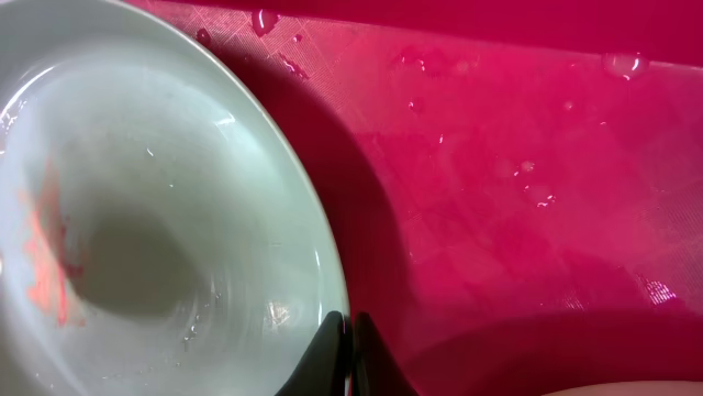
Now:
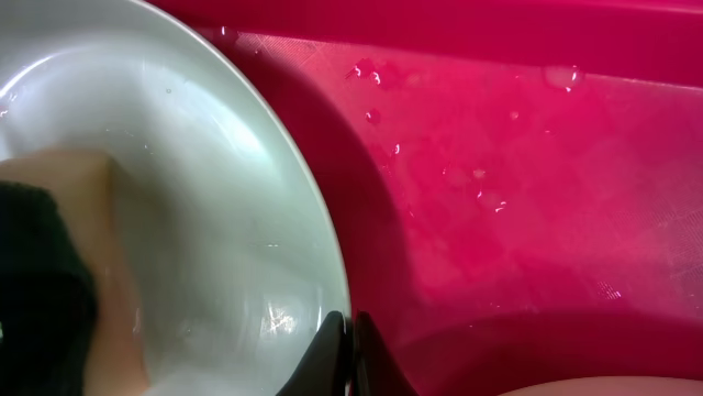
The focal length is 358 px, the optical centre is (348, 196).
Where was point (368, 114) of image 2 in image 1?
[411, 103]
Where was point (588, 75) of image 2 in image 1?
[652, 63]
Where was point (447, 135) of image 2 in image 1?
[495, 126]
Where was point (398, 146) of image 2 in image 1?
[441, 136]
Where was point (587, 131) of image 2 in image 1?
[646, 123]
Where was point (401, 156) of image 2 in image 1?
[445, 147]
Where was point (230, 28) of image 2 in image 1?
[268, 11]
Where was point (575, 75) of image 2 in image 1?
[637, 63]
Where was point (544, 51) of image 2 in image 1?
[606, 37]
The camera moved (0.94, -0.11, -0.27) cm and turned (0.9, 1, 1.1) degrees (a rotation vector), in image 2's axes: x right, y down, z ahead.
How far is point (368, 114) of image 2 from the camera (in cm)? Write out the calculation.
In image 1: (411, 103)
Lens distortion: small
With the camera's turn undone = (411, 103) rotated by (-0.9, -1, -1.1) degrees = (403, 108)
Disparity in x = 403 − 368 = 35 px
Pixels from centre = 403 − 348 = 55 px
Depth = (focal length × move right − pixels from centre × move ahead) ÷ disparity = (358 × 0.94 − 55 × (-0.27)) ÷ 35 = (336.52 − (-14.85)) ÷ 35 = 351.37 ÷ 35 = 10.0 cm
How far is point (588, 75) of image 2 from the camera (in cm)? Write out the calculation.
In image 1: (652, 63)
Lens distortion: small
With the camera's turn undone = (652, 63) rotated by (-0.9, -1, -1.1) degrees = (637, 66)
Disparity in x = 637 − 588 = 49 px
Pixels from centre = 637 − 348 = 289 px
Depth = (focal length × move right − pixels from centre × move ahead) ÷ disparity = (358 × 0.94 − 289 × (-0.27)) ÷ 49 = (336.52 − (-78.03)) ÷ 49 = 414.55 ÷ 49 = 8.5 cm
